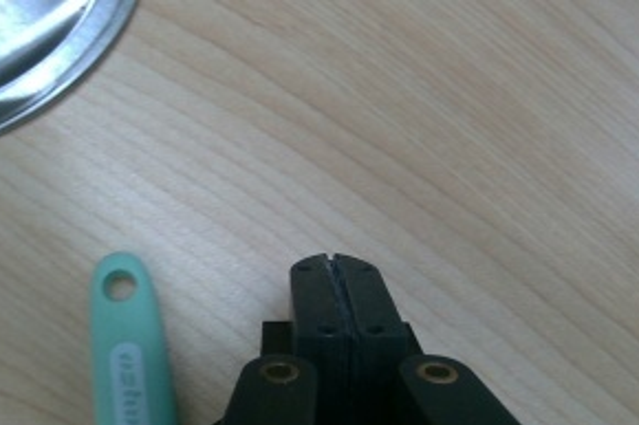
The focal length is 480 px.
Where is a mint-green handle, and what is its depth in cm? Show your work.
Pixel: (133, 390)
Endpoints: (93, 353), (165, 347)
Size in the image = √((165 - 93)² + (353 - 347)²) = 72 px
True size ≈ 1.6 cm
Distance = focal length · true size / size in the image = 480 · 1.6 / 72 = 10.7 cm
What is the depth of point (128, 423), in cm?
10.5
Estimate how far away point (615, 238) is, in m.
0.143
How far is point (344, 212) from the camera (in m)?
0.133
